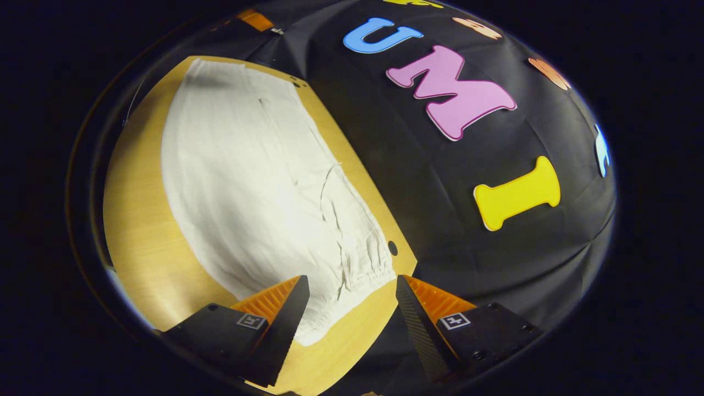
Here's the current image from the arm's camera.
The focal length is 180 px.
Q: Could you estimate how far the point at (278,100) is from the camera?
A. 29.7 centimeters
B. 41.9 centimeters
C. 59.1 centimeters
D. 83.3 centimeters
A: B
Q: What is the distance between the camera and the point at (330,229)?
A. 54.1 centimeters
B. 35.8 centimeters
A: B
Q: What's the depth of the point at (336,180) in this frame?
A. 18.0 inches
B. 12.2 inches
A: A
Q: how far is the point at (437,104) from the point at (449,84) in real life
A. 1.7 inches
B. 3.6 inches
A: B
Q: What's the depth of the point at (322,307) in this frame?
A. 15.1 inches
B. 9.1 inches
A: B
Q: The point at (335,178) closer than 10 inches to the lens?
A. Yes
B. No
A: B
